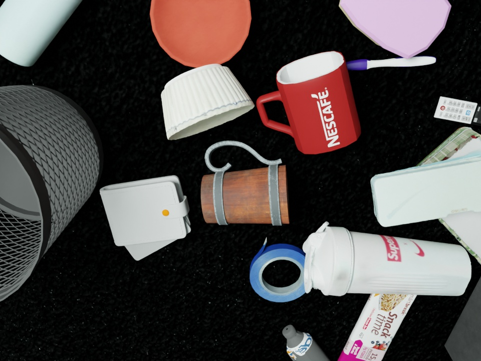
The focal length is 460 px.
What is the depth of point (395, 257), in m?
0.596
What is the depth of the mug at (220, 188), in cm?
62.1
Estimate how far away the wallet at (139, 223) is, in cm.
65.8
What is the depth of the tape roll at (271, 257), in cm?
69.0
